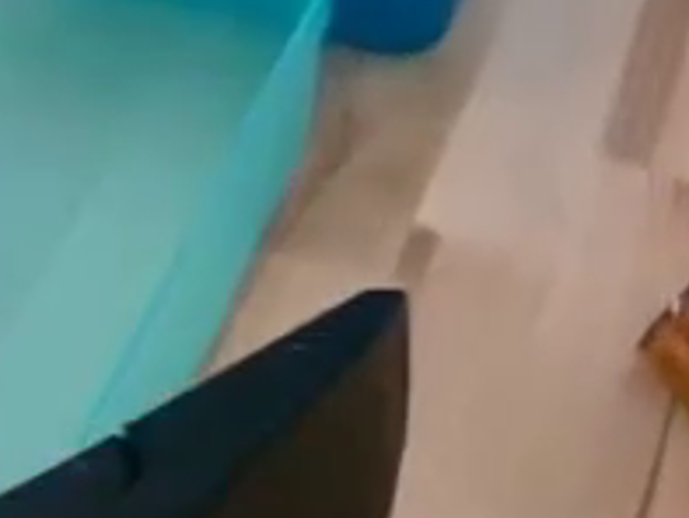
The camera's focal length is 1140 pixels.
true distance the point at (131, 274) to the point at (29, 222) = 1.3in
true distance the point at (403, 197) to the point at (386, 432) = 9.7in
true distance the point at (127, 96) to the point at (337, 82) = 2.4in
